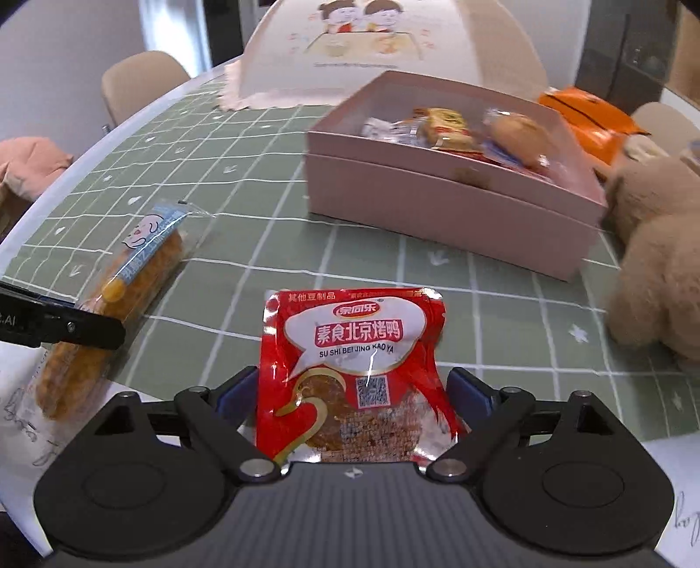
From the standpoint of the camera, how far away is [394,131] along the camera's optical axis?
255 millimetres

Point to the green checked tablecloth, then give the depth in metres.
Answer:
(245, 184), 0.265 metres

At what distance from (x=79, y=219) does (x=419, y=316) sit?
1.166ft

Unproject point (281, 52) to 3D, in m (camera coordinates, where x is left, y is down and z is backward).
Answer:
(0.107, -0.361, -0.376)

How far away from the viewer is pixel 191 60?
6.824 ft

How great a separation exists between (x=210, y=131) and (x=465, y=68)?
346 mm

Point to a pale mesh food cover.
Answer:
(372, 48)

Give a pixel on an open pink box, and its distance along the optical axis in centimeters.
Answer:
(438,192), 18.6 centimeters

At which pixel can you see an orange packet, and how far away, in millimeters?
(586, 114), 282 millimeters

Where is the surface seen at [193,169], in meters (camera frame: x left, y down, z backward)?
(0.167, -0.131, -0.290)

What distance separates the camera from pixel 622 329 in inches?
5.97

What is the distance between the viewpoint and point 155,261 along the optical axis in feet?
0.59

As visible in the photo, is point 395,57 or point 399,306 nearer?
point 399,306

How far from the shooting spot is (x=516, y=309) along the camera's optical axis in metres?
0.18

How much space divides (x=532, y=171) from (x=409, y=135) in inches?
4.44

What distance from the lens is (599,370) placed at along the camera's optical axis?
6.05 inches

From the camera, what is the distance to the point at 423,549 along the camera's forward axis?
36mm

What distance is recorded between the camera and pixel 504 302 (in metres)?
0.18

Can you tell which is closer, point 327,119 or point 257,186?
point 327,119

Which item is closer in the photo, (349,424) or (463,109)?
(349,424)

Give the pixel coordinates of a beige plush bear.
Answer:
(656,245)

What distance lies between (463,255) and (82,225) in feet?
1.18
